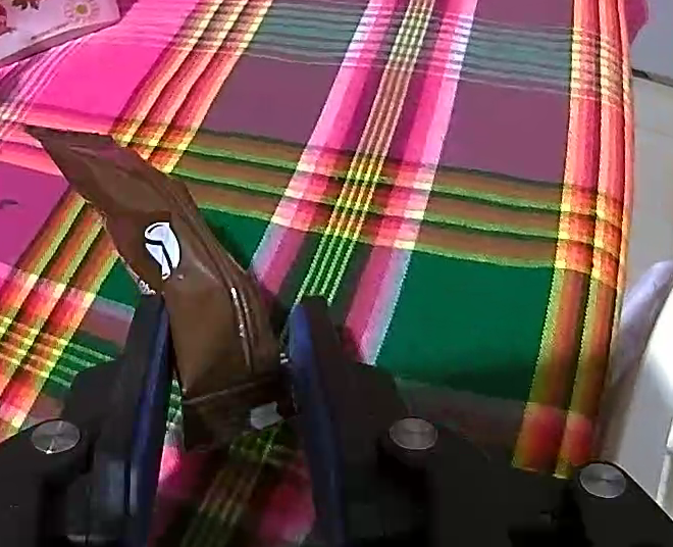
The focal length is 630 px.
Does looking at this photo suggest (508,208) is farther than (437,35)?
No

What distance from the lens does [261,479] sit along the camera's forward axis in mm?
134

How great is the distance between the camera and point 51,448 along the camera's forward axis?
0.075m

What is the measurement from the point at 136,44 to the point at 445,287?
0.147 meters

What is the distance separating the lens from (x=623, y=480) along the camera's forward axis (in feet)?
0.250

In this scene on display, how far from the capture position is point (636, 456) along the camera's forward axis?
12.0 cm

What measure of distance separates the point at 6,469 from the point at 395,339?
96 mm

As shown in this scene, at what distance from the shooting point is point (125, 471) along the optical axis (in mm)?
76

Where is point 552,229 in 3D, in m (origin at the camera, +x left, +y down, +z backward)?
(-0.057, -0.010, -0.158)

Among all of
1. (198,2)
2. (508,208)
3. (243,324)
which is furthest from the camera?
(198,2)

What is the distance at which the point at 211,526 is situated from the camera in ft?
0.422

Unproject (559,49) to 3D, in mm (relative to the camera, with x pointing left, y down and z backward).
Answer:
(-77, -71, -192)

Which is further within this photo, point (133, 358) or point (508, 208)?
point (508, 208)

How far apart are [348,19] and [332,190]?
75 millimetres

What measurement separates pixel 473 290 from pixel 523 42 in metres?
0.095

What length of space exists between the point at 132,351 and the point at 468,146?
0.115 m

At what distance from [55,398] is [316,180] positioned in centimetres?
9.2

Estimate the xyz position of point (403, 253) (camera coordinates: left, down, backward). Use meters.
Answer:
(-0.017, -0.005, -0.160)

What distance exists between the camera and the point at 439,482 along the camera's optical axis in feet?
0.250

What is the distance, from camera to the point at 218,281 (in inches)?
4.52

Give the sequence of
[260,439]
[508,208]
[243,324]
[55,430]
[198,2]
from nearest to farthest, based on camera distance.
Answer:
[55,430], [243,324], [260,439], [508,208], [198,2]

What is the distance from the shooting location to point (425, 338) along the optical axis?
0.147m
